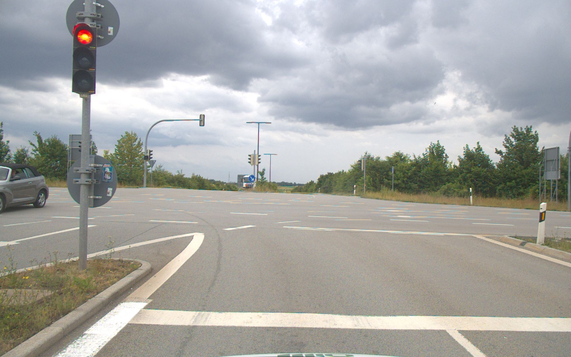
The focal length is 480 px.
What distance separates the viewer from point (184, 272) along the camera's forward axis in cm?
733

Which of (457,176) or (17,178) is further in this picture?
(457,176)

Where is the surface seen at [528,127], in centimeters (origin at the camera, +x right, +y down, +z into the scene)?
(2133, -411, 4300)

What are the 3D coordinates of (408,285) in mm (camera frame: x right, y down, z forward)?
(1720, 1518, 6956)

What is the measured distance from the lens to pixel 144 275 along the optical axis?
6.81 meters

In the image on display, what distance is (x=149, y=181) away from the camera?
49.1 metres

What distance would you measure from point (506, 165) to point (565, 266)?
119 ft

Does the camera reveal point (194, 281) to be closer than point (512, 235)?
Yes

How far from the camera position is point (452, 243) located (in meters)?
11.7

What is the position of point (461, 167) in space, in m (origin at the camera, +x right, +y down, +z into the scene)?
(16.36, -0.71, 45.98)

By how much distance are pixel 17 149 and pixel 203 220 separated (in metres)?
37.6

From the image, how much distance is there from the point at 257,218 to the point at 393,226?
4465 millimetres

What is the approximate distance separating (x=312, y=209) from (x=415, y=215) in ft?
14.1

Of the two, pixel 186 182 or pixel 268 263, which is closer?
pixel 268 263

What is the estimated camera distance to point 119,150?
48294mm

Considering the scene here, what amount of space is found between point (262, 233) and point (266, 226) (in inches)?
70.1

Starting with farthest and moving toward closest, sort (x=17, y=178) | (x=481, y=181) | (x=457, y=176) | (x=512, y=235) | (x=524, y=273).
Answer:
(x=457, y=176)
(x=481, y=181)
(x=17, y=178)
(x=512, y=235)
(x=524, y=273)

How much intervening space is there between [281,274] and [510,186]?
39.1m

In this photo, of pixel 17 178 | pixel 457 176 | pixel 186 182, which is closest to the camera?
pixel 17 178

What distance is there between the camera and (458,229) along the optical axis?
15.0 metres

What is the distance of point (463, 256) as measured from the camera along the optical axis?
31.8 ft

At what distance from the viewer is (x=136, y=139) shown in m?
49.4

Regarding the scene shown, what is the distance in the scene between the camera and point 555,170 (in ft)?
104
